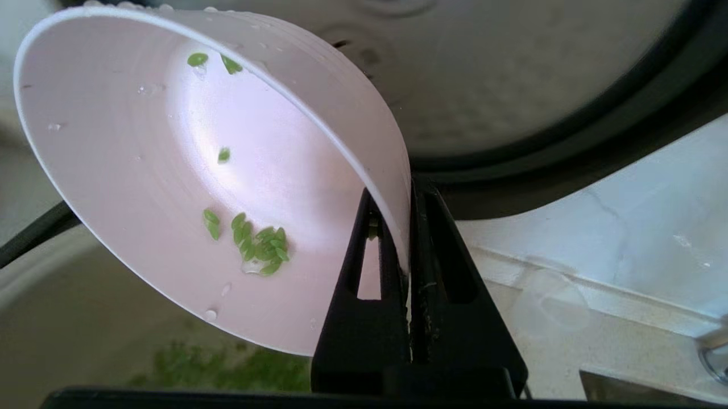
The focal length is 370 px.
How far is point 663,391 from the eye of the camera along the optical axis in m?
0.46

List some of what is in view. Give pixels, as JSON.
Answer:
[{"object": "pale pink bowl", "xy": [170, 170]}]
